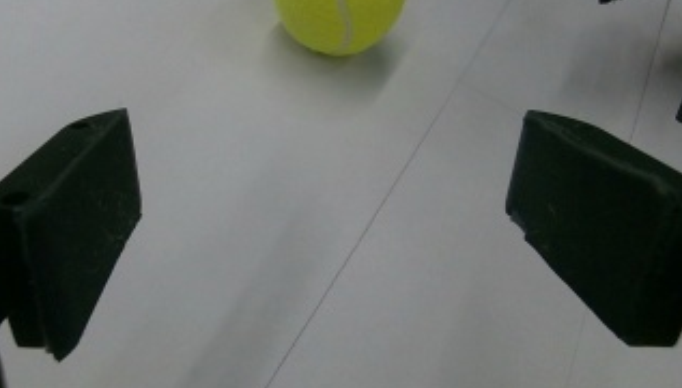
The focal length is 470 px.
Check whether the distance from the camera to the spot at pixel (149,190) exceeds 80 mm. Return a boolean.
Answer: True
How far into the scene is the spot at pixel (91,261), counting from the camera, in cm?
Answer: Approx. 7.8 cm.
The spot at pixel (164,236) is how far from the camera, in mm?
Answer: Approx. 175 mm.
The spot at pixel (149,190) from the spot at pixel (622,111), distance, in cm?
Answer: Approx. 25.8 cm.
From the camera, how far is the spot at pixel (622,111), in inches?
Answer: Approx. 10.9 in.
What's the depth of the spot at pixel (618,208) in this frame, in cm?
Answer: Approx. 7.8 cm.
